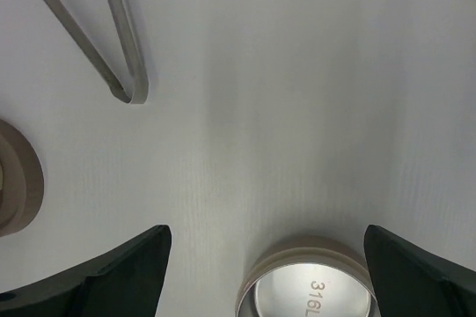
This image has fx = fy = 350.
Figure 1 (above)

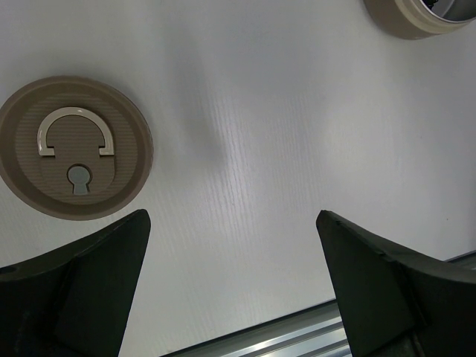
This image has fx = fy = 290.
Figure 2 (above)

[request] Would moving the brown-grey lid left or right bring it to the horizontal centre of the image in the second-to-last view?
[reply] Right
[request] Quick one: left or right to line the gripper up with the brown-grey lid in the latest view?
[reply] Left
